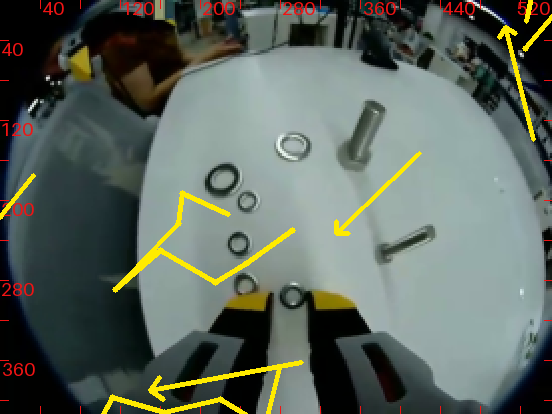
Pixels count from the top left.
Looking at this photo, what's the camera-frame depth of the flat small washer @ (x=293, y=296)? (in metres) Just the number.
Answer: 0.123
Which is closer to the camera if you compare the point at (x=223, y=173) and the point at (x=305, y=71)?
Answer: point at (x=223, y=173)
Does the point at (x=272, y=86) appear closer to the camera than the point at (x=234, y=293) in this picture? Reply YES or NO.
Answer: NO
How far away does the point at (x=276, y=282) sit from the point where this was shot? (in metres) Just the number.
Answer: 0.127
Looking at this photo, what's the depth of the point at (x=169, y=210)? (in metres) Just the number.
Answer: 0.152
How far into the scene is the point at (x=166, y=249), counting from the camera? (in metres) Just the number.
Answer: 0.137
